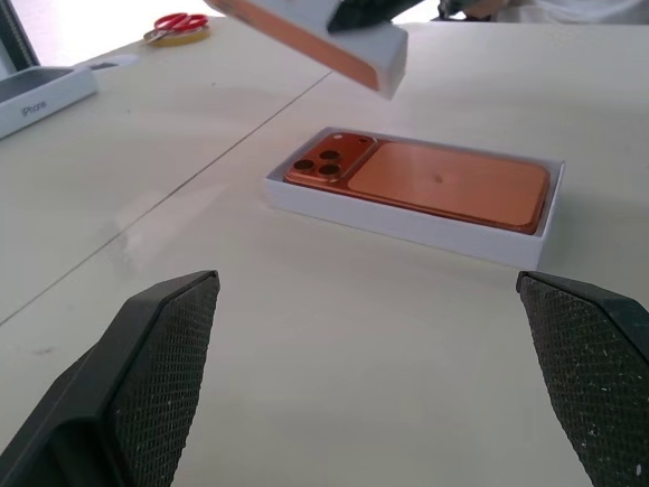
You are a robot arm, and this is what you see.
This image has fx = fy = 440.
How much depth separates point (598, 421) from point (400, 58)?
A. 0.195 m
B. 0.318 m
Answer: A
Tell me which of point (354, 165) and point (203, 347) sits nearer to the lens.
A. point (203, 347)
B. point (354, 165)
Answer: A
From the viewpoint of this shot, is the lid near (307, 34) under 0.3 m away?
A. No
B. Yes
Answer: B
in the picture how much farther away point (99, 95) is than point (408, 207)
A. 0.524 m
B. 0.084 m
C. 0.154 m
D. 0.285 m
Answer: D
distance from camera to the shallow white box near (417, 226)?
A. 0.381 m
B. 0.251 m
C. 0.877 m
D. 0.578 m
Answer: B
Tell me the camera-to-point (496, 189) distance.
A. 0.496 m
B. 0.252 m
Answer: B
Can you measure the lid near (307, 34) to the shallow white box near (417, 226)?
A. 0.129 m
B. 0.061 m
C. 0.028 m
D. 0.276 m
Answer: A
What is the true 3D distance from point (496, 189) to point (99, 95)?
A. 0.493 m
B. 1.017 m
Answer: A
